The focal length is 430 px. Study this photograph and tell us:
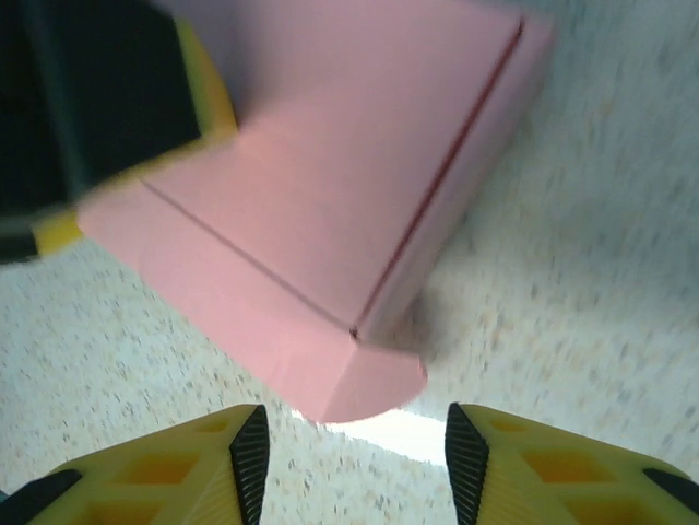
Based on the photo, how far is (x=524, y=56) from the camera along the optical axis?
11.1cm

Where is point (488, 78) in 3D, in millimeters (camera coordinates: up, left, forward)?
(50, -37, 113)

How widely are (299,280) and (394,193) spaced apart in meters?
0.04

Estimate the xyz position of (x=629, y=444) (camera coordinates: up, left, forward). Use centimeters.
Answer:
(-5.9, -9.2, 14.0)

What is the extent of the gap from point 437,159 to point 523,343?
7.6cm

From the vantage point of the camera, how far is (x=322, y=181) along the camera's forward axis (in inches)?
5.41

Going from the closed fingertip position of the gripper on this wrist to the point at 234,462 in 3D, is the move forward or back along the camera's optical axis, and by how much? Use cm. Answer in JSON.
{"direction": "back", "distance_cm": 2.3}

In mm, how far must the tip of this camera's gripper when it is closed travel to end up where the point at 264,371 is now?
72

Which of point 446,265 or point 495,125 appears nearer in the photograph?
point 495,125

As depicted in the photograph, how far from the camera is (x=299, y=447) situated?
19.9cm

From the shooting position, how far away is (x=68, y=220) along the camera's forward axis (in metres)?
0.19

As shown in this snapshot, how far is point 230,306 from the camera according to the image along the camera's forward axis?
0.526 feet

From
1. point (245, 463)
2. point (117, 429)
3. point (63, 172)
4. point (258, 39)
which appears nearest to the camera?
point (245, 463)

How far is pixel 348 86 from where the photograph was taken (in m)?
0.13

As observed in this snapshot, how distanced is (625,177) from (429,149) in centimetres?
6.7

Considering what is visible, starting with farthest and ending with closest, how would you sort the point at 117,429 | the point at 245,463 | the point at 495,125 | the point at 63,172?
the point at 117,429 → the point at 495,125 → the point at 63,172 → the point at 245,463

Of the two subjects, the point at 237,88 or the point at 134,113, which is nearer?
the point at 134,113

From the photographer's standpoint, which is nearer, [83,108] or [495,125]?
[83,108]

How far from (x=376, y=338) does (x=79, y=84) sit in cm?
10.6

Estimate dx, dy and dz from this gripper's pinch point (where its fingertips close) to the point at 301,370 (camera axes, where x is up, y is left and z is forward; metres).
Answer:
(-0.001, 0.018, 0.055)

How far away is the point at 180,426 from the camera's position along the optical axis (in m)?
0.08

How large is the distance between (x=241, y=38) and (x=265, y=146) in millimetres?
38

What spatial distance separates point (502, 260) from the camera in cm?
15.4

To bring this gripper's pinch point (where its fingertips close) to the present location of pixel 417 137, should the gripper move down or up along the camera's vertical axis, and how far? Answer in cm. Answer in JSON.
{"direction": "up", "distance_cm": 7.2}

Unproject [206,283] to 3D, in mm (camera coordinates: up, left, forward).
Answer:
(-7, 56, 165)

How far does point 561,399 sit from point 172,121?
153 mm

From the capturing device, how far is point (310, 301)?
144 mm
